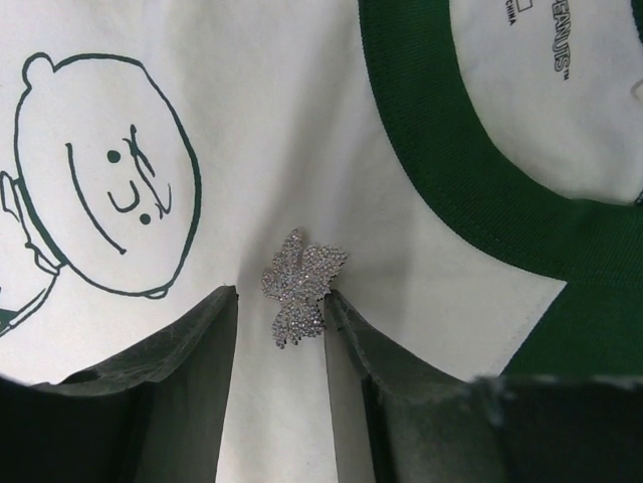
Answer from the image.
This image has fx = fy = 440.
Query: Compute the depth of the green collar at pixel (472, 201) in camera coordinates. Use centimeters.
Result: It's roughly 14.2 cm from the lens.
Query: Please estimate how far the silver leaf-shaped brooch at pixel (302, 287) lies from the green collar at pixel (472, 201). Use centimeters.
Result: About 6.6 cm.
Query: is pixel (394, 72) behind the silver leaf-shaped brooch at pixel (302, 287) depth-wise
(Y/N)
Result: N
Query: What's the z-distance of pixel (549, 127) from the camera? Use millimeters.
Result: Roughly 132 mm.
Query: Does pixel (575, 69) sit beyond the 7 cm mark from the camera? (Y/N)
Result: Y
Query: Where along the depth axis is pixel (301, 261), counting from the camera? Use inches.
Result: It's roughly 6.3 in from the lens.
